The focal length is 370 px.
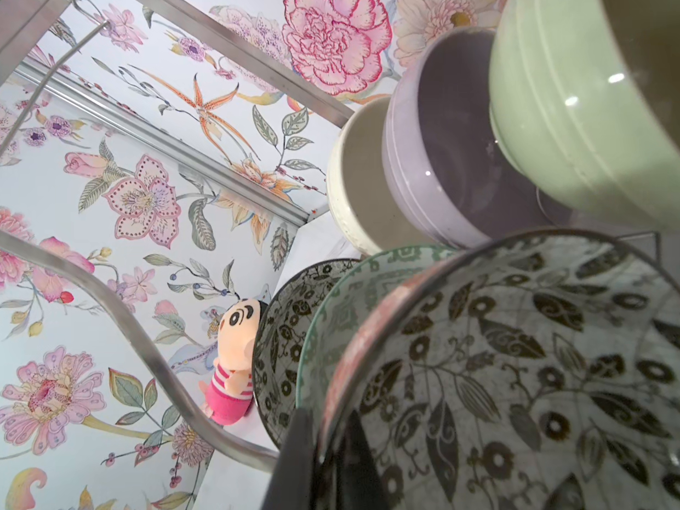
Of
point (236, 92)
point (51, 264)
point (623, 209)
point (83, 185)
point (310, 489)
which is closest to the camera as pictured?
point (310, 489)

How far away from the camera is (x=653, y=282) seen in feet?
0.371

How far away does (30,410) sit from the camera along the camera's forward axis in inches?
23.77

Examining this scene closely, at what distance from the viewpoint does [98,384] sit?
65.3 centimetres

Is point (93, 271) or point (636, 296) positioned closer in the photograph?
point (636, 296)

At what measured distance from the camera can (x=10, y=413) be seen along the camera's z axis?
591 mm

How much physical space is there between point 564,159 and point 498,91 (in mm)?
36

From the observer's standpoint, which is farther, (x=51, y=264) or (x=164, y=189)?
(x=164, y=189)

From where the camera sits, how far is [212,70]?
511 millimetres

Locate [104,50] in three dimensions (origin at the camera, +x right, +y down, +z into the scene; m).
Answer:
(-0.378, -0.308, 0.541)

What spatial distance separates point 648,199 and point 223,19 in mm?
467

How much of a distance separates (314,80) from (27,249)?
0.369 meters

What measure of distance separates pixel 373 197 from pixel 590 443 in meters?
0.147

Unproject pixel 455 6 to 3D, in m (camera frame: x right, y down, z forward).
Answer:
(0.105, -0.215, 0.323)

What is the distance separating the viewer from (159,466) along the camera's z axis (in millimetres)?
685

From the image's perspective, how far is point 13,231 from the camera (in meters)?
0.610

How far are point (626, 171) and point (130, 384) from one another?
0.775m

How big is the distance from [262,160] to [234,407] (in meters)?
0.404

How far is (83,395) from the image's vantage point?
2.101 feet

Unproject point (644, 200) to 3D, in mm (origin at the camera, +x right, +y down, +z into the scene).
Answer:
(87, -15, 110)

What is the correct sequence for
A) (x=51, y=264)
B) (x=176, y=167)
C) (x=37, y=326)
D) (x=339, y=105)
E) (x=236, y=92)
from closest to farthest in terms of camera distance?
(x=51, y=264)
(x=339, y=105)
(x=236, y=92)
(x=37, y=326)
(x=176, y=167)

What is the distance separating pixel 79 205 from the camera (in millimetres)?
658
